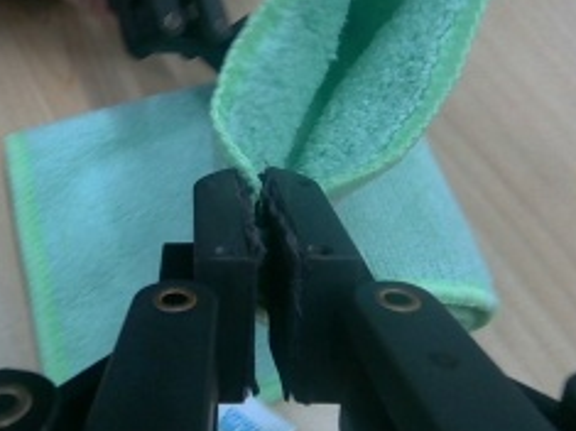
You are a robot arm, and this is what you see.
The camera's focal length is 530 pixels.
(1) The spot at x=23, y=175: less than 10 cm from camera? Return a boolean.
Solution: False
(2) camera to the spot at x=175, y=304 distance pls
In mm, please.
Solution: 68 mm
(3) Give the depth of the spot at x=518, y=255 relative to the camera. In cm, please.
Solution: 20.3 cm
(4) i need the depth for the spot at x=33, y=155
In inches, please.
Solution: 7.5 in
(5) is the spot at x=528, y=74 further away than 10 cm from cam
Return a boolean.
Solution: True
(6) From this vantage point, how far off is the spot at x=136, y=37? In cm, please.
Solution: 16.3 cm
